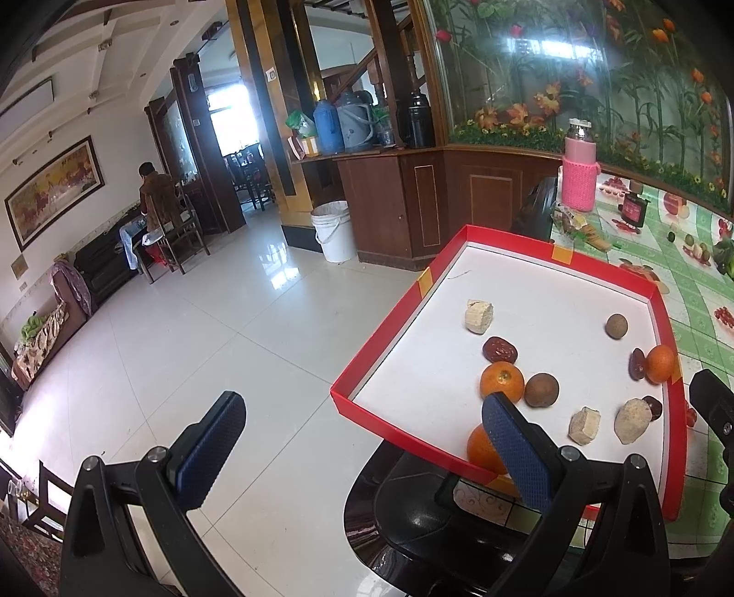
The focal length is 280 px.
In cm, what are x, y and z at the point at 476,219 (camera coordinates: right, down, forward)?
(61.2, -49.6, 140.4)

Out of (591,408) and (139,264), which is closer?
(591,408)

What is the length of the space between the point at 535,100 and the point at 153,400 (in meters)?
2.51

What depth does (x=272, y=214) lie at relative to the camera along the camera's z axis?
10.922ft

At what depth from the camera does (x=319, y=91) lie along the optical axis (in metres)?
1.59

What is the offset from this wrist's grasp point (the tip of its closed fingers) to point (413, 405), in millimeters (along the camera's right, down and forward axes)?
(34, 30, 55)

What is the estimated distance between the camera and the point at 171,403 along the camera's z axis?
3.928 feet

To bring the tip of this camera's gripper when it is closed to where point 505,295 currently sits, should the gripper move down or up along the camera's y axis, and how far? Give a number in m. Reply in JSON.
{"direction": "up", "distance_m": 0.050}

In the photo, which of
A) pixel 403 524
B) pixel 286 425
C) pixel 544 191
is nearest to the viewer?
pixel 403 524

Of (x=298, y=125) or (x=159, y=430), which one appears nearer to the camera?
(x=159, y=430)

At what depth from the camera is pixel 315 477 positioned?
85.6 centimetres

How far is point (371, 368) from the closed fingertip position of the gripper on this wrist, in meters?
0.08

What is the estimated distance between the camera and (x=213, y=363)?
1.40 m

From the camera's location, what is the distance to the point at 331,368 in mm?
1241

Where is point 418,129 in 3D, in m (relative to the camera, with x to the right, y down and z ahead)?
(0.273, -0.924, 1.216)

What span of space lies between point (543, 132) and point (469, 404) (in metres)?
1.43

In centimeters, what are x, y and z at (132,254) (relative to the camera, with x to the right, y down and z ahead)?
(-262.7, -63.9, 235.2)

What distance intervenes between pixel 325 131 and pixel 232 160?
2820 mm

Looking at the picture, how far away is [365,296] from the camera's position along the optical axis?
63.10 inches

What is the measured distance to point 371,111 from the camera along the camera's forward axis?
1.28 metres

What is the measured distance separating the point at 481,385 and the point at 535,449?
0.352 ft

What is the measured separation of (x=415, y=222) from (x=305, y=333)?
0.86 metres

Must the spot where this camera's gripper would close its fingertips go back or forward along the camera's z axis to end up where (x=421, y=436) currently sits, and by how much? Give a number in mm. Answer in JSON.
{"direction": "forward", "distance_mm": 37}

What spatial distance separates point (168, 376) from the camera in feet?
4.47

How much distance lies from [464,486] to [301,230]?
2188 mm

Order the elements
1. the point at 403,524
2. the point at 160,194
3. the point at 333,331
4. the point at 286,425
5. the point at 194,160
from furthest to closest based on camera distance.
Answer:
1. the point at 194,160
2. the point at 160,194
3. the point at 333,331
4. the point at 286,425
5. the point at 403,524

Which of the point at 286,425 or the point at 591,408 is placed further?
the point at 286,425
